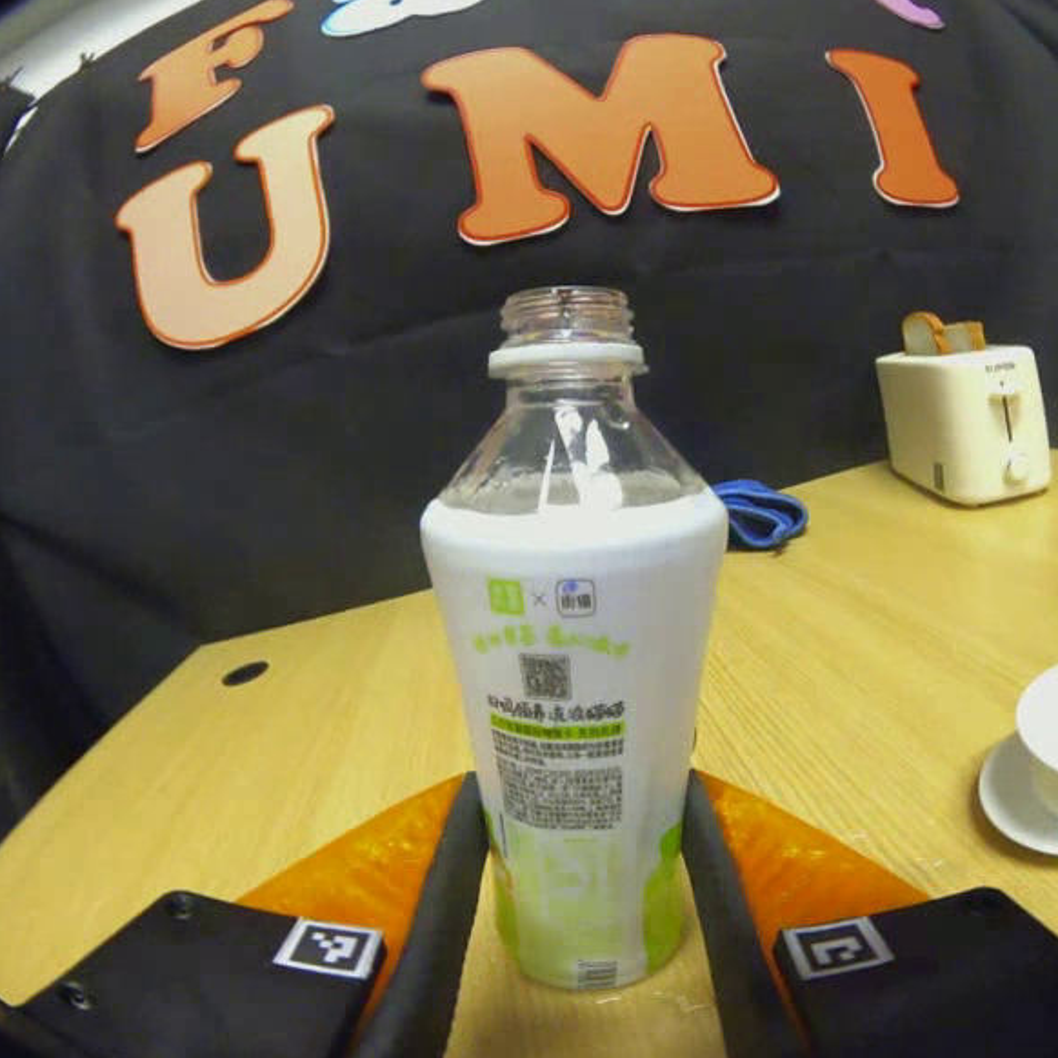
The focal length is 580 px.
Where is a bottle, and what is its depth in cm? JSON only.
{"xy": [573, 526], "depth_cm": 9.0}
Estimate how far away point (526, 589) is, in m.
0.09
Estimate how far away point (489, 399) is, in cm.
62.0
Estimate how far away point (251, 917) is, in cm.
6.4
